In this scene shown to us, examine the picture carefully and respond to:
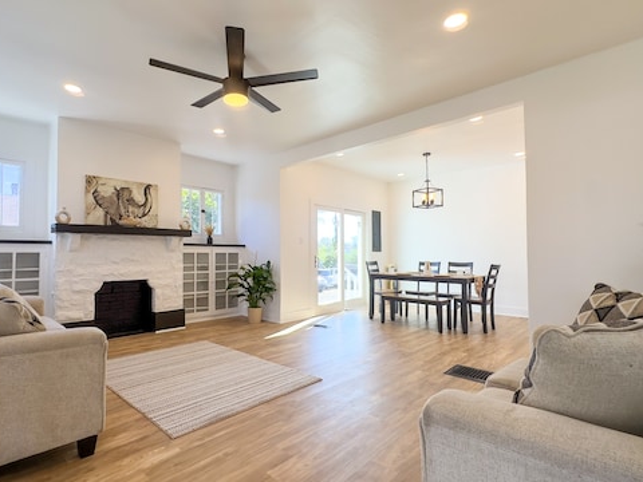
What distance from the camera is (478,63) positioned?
10.4 feet

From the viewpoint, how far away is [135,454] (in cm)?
183

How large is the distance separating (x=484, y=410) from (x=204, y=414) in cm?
194

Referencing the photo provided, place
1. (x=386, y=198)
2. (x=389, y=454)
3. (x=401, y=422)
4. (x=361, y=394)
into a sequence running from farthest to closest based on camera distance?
(x=386, y=198), (x=361, y=394), (x=401, y=422), (x=389, y=454)

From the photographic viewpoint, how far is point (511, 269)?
6.88 meters

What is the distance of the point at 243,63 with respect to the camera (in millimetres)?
2683

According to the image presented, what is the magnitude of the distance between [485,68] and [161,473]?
389 cm

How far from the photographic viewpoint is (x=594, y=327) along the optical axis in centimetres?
104

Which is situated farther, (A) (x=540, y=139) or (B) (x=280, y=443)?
(A) (x=540, y=139)

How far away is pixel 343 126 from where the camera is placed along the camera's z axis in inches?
180

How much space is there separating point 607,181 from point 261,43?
301cm

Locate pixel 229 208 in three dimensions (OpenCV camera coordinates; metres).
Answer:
(-1.78, -0.62, 6.39)

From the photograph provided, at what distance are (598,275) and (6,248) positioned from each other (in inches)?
241

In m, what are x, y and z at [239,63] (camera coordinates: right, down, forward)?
(-0.64, -1.36, 2.58)

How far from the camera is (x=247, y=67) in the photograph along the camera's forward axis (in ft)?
9.93

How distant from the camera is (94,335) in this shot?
178 cm

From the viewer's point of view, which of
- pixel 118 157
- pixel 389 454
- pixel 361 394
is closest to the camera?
pixel 389 454

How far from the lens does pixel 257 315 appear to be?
222 inches

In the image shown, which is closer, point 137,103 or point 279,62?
point 279,62

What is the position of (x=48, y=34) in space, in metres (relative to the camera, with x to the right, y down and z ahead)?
(-2.08, -1.58, 2.39)

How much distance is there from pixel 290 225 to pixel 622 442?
519 centimetres

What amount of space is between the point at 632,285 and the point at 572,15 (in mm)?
2079

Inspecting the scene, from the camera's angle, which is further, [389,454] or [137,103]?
[137,103]
